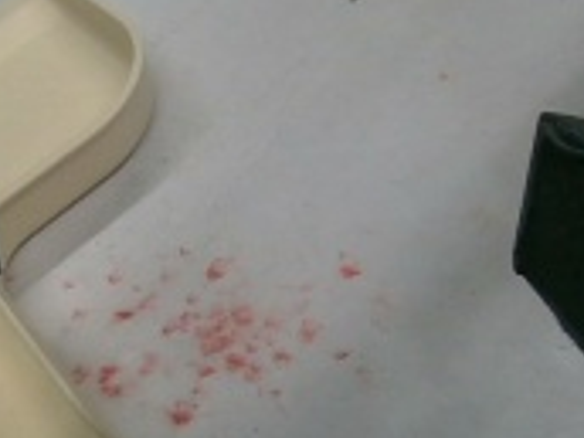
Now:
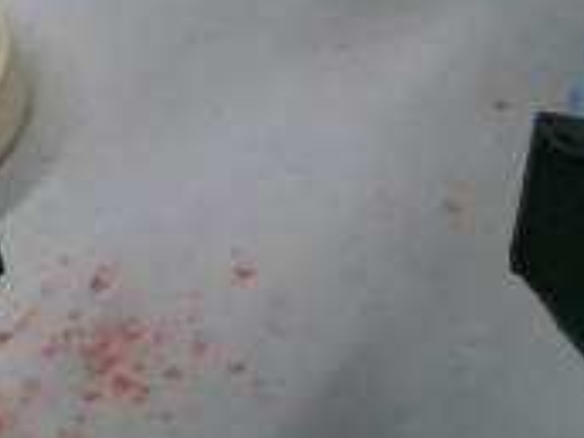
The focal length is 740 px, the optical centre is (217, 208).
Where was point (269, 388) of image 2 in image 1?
[372, 375]
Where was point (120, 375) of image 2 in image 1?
[233, 354]
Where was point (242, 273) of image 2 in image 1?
[348, 272]
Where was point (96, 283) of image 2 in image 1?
[212, 273]
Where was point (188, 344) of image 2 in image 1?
[297, 331]
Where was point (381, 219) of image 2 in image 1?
[480, 231]
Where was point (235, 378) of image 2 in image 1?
[340, 364]
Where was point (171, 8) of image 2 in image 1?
[285, 34]
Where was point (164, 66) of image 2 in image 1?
[278, 85]
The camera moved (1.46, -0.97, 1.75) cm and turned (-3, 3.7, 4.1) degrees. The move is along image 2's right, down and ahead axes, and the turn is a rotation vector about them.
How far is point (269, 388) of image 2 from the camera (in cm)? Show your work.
Same point in image 1: (372, 375)
Lens distortion: small
Corrected for the turn = (372, 375) rotated by (3, -3.7, -4.1) degrees = (331, 324)
Disparity in y = 324 - 388 = -64 px
Pixels from centre = 324 - 208 = 116 px
Depth = (focal length * move down - pixels from centre * move ahead) / disparity = (740 * (-0.97) - 116 * 1.75) / (-64) = (-717.8 - 203) / (-64) = -920.8 / (-64) = 14.4 cm
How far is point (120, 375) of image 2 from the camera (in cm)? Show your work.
Same point in image 1: (233, 354)
Lens distortion: small
Corrected for the turn = (233, 354) rotated by (3, -3.7, -4.1) degrees = (194, 314)
Disparity in x = 194 - 120 = 74 px
Pixels from centre = 194 - 217 = -23 px
Depth = (focal length * move right - pixels from centre * move ahead) / disparity = (740 * 1.46 - (-23) * 1.75) / 74 = (1080.4 - (-40.25)) / 74 = 1120.65 / 74 = 15.1 cm
